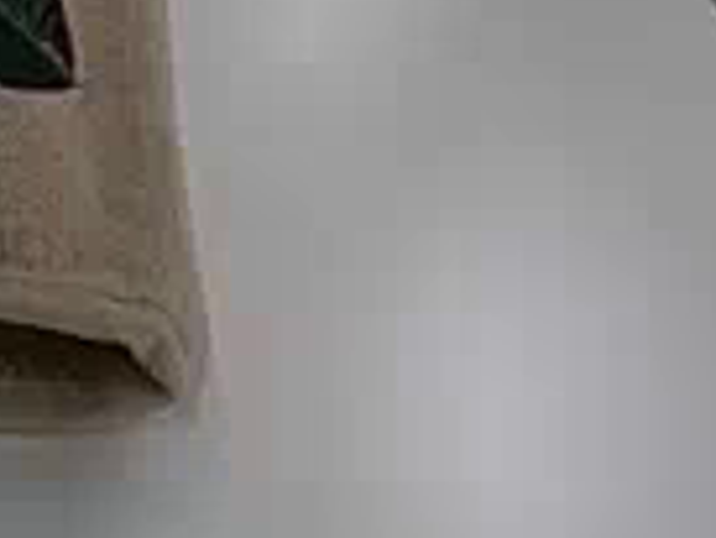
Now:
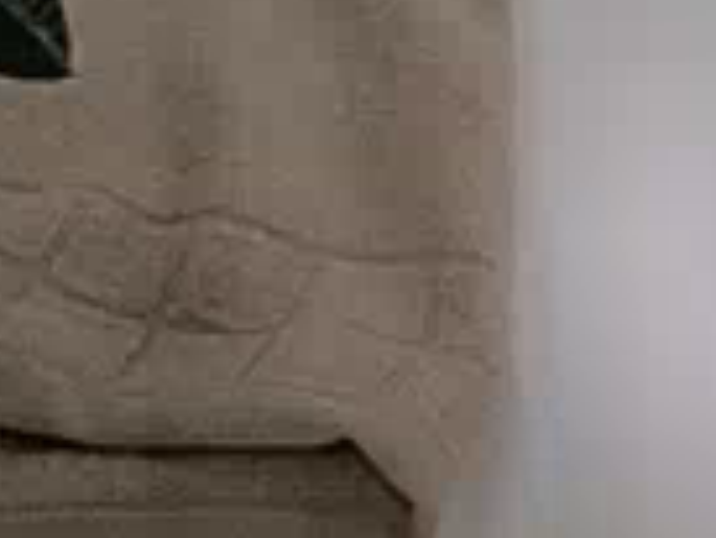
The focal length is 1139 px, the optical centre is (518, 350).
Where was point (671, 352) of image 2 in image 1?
[254, 442]
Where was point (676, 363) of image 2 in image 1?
[257, 453]
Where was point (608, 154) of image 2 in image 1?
[241, 233]
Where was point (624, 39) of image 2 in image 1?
[294, 127]
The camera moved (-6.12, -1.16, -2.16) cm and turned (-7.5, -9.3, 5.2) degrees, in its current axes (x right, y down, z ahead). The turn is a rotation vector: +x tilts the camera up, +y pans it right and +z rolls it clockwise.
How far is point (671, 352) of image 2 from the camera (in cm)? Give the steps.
Same point in image 1: (254, 442)
Lens distortion: small
Corrected for the turn = (254, 442) rotated by (7.5, 9.3, -5.2) degrees = (446, 307)
Parallax in x = 446 - 671 = -225 px
Pixels from centre = 446 - 518 = -72 px
Depth = (focal length × move right - pixels from centre × move ahead) / parallax = (1139 × (-6.12) - (-72) × (-2.16)) / (-225) = (-6970.68 - 155.52) / (-225) = -7126.2 / (-225) = 31.7 cm
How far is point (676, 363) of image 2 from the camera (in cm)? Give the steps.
Same point in image 1: (257, 453)
Lens distortion: small
Corrected for the turn = (257, 453) rotated by (7.5, 9.3, -5.2) degrees = (450, 317)
Parallax in x = 450 - 676 = -226 px
Pixels from centre = 450 - 518 = -68 px
Depth = (focal length × move right - pixels from centre × move ahead) / parallax = (1139 × (-6.12) - (-68) × (-2.16)) / (-226) = (-6970.68 - 146.88) / (-226) = -7117.56 / (-226) = 31.5 cm
